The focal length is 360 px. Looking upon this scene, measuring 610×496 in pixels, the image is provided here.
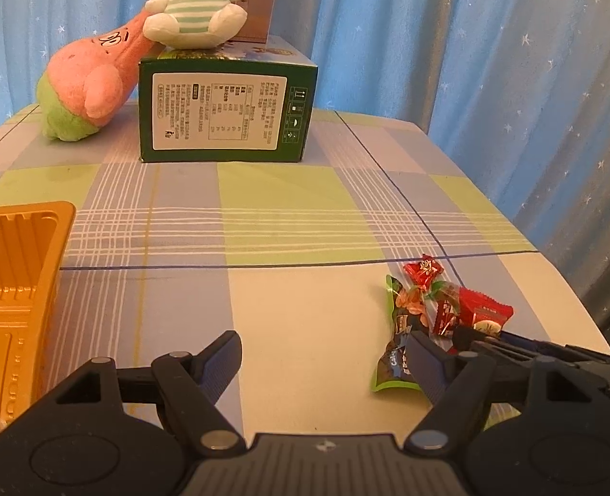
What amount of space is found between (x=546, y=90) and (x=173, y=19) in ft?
2.438

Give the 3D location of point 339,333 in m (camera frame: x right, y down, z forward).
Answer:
(0.026, 0.066, 0.268)

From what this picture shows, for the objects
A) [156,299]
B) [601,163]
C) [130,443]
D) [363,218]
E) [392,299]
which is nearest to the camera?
[130,443]

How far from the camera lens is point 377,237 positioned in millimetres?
364

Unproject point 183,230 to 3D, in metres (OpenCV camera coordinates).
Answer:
(-0.114, -0.016, 0.322)

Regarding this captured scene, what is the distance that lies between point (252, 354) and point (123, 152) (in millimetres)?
330

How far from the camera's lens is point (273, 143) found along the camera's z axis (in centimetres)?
42.7

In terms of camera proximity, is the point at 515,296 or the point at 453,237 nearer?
the point at 515,296

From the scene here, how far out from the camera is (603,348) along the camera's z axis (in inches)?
11.31

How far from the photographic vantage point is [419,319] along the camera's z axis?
25.8 centimetres

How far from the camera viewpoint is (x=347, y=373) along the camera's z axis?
9.55 inches

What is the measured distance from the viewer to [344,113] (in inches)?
25.40

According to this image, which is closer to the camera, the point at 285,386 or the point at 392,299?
the point at 285,386

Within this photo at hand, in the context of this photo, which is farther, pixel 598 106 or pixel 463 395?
pixel 598 106

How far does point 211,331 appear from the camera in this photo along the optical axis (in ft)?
0.820

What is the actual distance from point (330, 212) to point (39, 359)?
309mm

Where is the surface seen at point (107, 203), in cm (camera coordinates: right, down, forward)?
(-20.7, -4.7, 33.2)

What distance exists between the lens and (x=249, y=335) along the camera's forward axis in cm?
25.4

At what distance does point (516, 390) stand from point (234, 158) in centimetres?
40.5

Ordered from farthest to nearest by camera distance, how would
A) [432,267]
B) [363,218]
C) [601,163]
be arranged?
[601,163], [363,218], [432,267]

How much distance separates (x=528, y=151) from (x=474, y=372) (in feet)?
2.858

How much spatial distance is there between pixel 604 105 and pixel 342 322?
90.1 cm

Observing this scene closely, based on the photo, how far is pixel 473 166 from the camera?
79.3cm
